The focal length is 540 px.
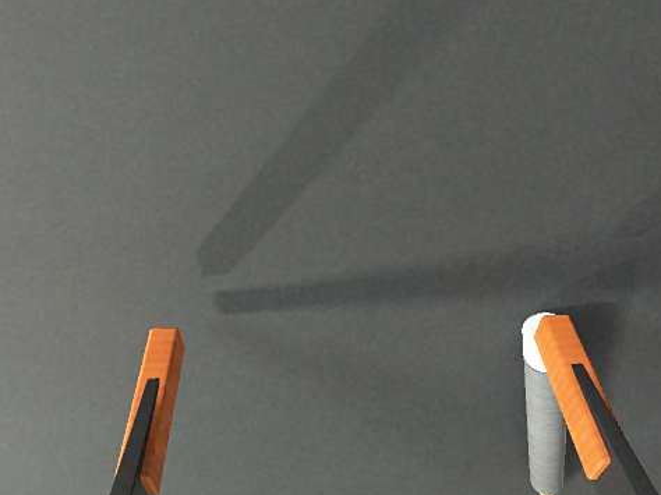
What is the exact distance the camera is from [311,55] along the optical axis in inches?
3.26

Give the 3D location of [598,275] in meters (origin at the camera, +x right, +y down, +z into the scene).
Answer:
(0.062, 0.006, 0.126)

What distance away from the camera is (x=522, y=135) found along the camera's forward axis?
0.317 ft

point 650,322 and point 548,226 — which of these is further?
point 650,322

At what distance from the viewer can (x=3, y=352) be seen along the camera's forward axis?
0.129 m

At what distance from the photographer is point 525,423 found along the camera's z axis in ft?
0.578

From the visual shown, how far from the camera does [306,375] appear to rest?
0.146m

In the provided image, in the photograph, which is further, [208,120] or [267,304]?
[267,304]

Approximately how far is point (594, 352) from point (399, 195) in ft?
0.275

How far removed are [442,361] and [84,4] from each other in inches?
4.59

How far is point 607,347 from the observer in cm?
14.8

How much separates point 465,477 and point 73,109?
185mm

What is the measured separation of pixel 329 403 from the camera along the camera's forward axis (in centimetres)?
15.8

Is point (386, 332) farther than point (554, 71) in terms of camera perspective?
Yes

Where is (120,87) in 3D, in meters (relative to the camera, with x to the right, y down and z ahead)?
(-0.033, -0.025, 0.084)

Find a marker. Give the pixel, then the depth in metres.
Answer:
(543, 419), 0.152 metres

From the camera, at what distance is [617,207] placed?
111 millimetres

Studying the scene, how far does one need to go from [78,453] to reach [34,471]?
0.067 feet
